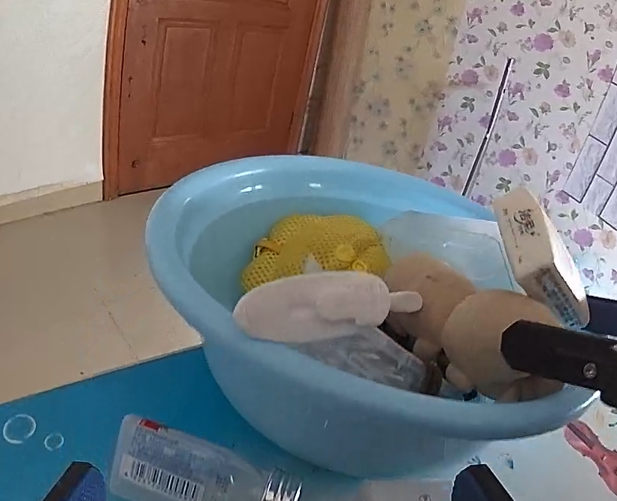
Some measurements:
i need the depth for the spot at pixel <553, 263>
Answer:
169 mm.
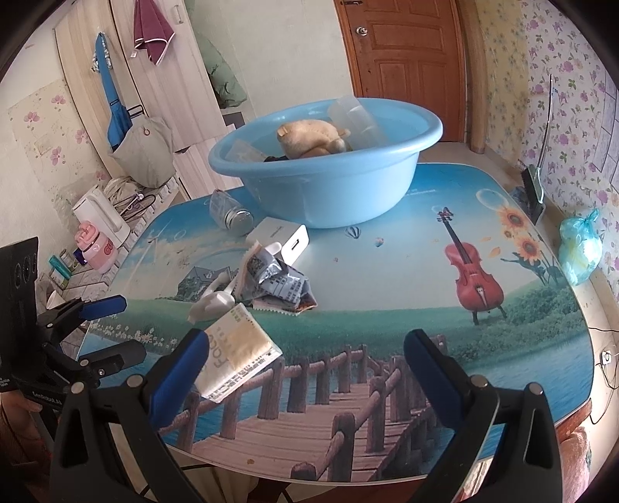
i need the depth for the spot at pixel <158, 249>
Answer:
293 mm.
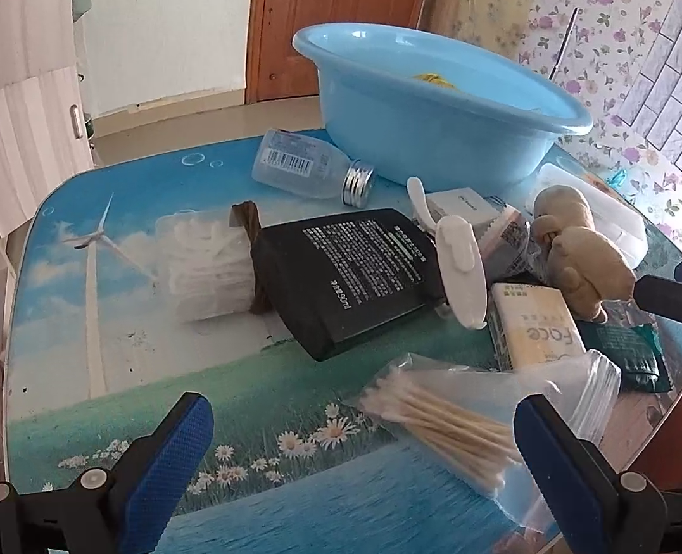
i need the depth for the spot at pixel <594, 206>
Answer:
264 mm.
